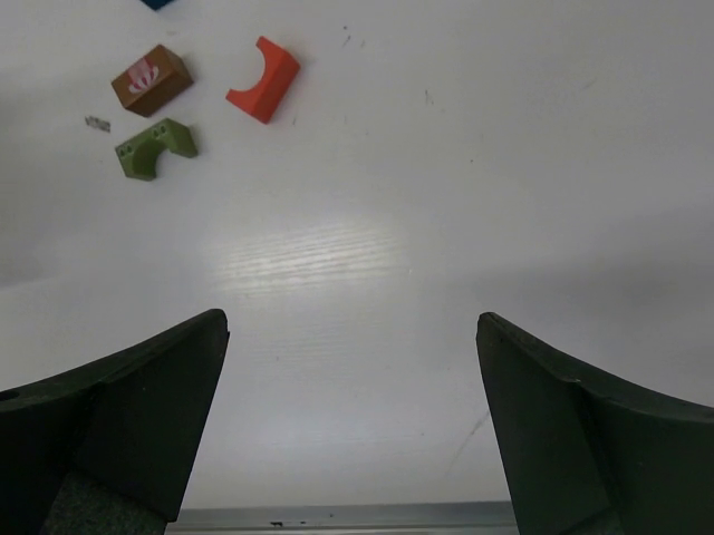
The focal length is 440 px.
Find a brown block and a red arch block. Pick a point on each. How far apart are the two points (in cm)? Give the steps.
Brown block: at (157, 77), depth ≈ 37.7 cm
Red arch block: at (259, 100), depth ≈ 35.9 cm
Offset in the image plane ≈ 9.7 cm
Depth offset = 37.7 − 35.9 = 1.8 cm
Total distance = √(offset in the image plane² + depth offset²) = √(9.7² + 1.8²) = 9.9 cm
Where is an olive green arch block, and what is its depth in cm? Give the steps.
Pixel: (137, 153)
Edge pixels: (123, 168), (189, 131)
Size in the image = √((189 − 123)² + (168 − 131)²) = 76 px
Real size ≈ 6.7 cm
Depth = focal length × real size ÷ size in the image = 440 × 6.7 ÷ 76 = 38.8 cm
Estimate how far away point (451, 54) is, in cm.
35.2
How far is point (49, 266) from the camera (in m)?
0.444
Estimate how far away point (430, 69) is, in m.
0.357
